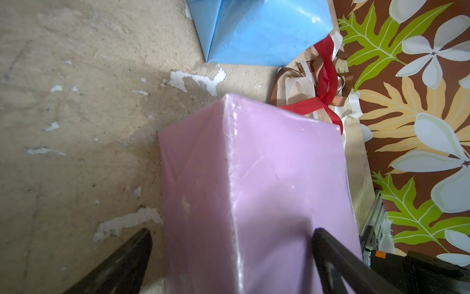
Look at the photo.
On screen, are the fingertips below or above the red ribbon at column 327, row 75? below
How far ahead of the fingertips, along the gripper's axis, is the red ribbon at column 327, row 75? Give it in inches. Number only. 9.9
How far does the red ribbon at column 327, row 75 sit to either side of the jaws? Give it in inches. right 6.5
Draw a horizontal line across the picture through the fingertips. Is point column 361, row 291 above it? no
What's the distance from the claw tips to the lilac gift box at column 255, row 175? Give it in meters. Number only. 0.048
